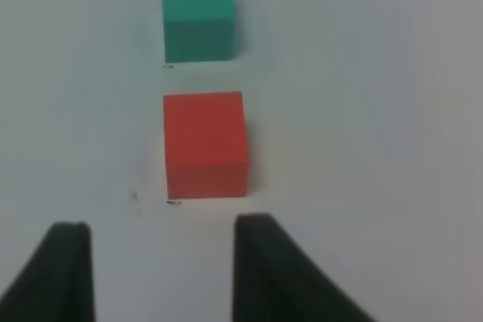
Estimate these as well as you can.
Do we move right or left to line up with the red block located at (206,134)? Confirmed: right.
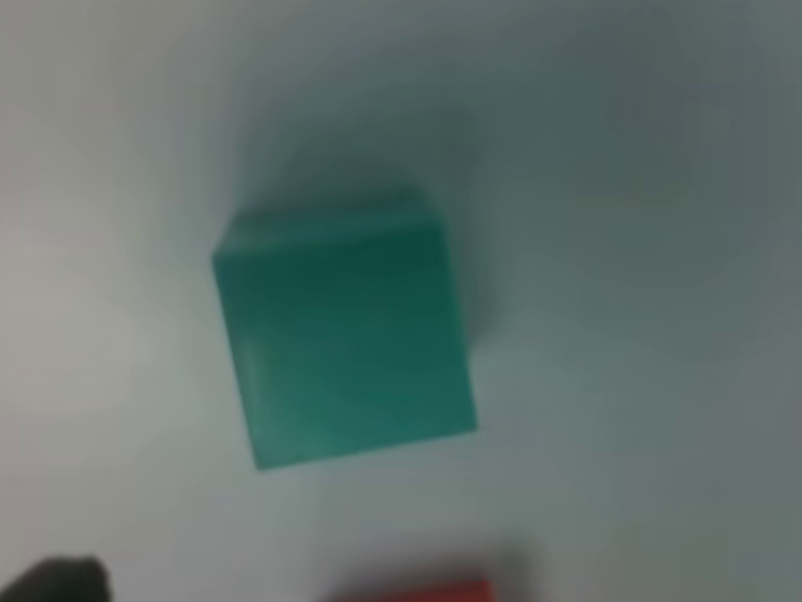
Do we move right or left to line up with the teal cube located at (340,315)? Confirmed: left.
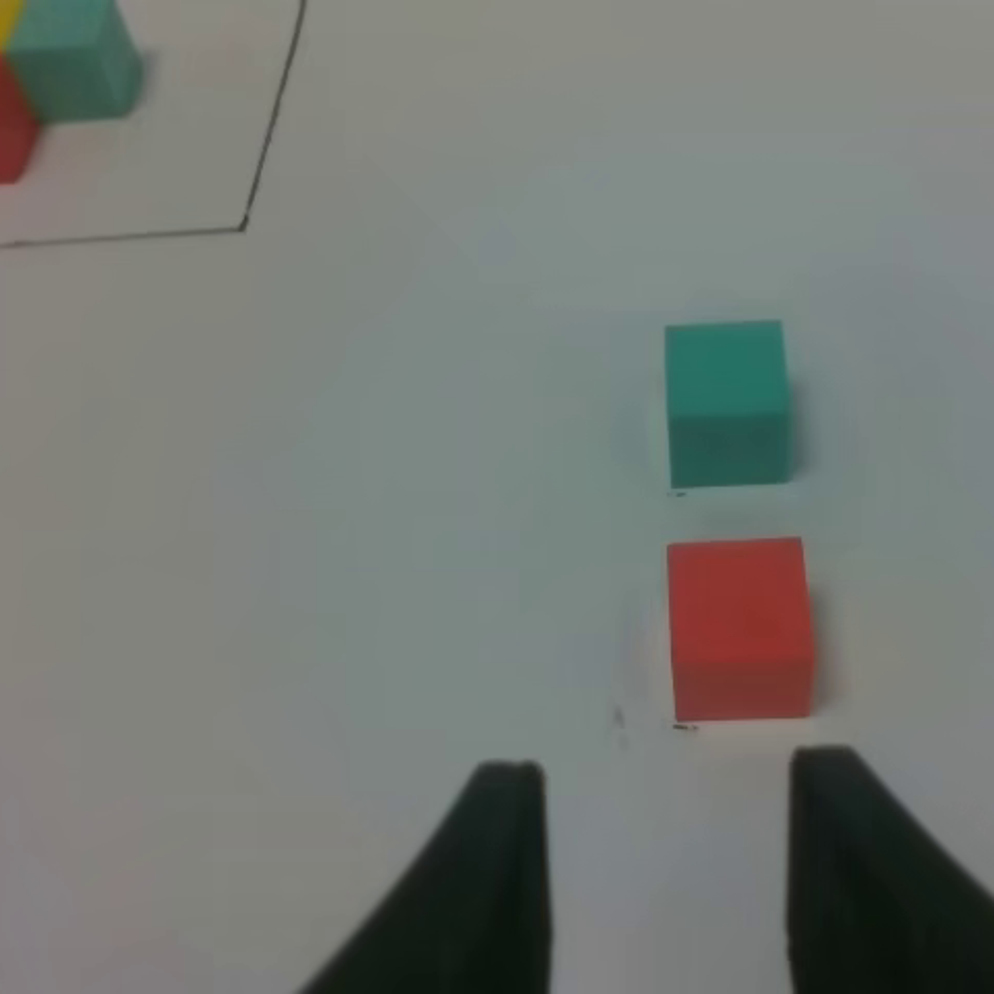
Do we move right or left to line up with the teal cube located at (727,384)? Confirmed: right.
